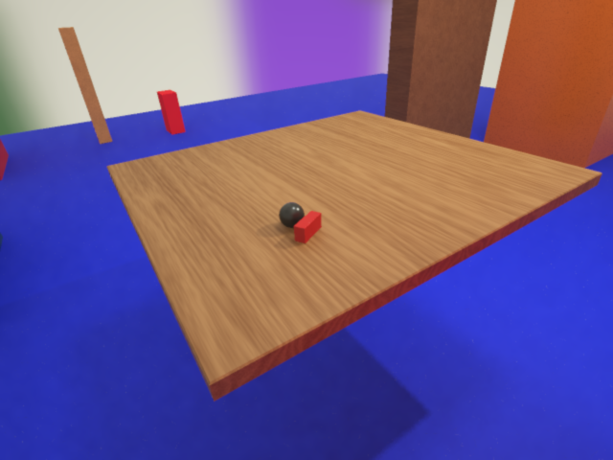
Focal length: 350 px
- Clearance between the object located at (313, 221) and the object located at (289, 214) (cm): 0.6 cm
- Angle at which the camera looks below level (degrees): 32 degrees
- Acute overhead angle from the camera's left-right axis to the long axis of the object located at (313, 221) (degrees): 61 degrees
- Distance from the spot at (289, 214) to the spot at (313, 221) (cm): 4.1 cm
